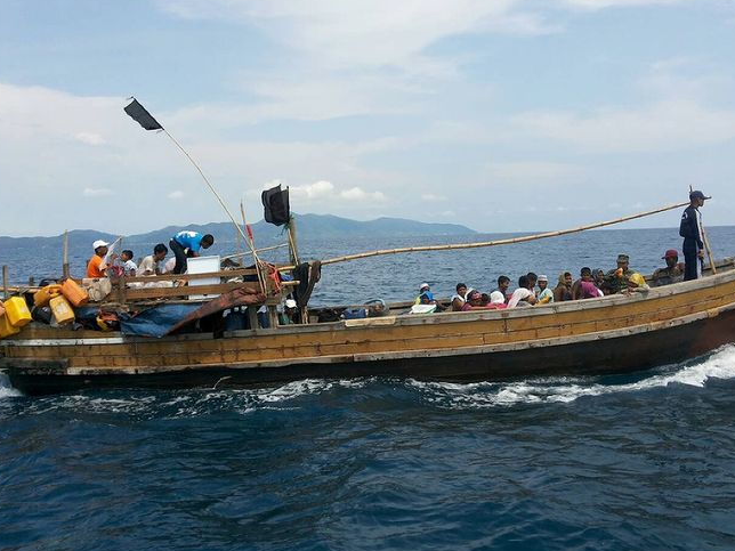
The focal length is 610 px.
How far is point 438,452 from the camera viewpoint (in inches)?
374

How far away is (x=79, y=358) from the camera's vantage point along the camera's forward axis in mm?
12773

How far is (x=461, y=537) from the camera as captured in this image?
714 cm

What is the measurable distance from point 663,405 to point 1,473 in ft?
36.6

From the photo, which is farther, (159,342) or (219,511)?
(159,342)

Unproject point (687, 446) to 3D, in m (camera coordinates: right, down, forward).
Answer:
(4.97, 2.66, 9.48)

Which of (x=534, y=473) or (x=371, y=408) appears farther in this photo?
(x=371, y=408)

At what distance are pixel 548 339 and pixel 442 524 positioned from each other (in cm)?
559

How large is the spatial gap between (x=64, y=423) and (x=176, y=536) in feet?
16.8

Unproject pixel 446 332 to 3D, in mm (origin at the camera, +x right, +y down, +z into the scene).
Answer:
(1551, 1117, 11996)

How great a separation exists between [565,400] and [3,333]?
11253 mm

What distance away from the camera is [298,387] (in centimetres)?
1234

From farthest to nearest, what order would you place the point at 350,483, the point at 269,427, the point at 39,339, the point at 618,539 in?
the point at 39,339, the point at 269,427, the point at 350,483, the point at 618,539

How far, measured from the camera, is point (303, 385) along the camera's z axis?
12.4m

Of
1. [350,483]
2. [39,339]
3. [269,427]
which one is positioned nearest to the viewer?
[350,483]

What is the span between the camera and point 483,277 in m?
44.0

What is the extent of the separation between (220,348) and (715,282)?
10086mm

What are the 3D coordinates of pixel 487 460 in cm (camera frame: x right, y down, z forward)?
(180, 277, 917)

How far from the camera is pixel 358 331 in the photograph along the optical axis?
12.1 metres

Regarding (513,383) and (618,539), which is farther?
(513,383)

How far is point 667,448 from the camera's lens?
30.9ft

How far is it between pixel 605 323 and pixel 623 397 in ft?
4.82

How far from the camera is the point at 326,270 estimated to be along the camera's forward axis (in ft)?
194
